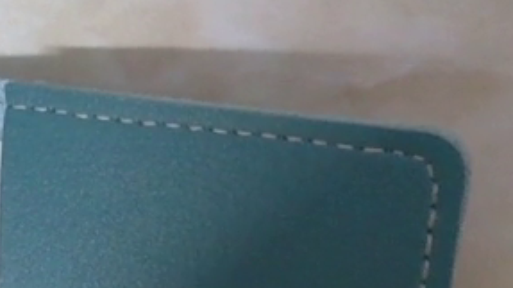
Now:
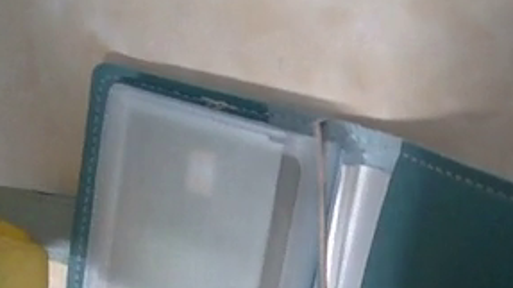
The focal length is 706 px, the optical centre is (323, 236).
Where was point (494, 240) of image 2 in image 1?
[195, 265]
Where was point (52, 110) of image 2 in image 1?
out of view
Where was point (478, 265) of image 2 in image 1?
out of view
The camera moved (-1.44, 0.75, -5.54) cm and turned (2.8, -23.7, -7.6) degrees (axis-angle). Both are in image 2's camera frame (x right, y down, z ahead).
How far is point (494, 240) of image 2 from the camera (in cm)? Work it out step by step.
In image 1: (195, 265)
Lens distortion: small
Without the rotation = (195, 265) rotated by (-2.8, 23.7, 7.6) degrees = (486, 303)
Parallax in y = 303 - 240 = 63 px
Pixels from centre = 303 - 236 = 67 px
Depth = (focal length * move down - pixels from centre * move ahead) / parallax = (706 * 0.75 - 67 * (-5.54)) / 63 = (529.5 - (-371.18)) / 63 = 900.68 / 63 = 14.3 cm
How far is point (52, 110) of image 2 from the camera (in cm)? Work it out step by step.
In image 1: out of view, so can't triangulate
Depth ~ 21.3 cm
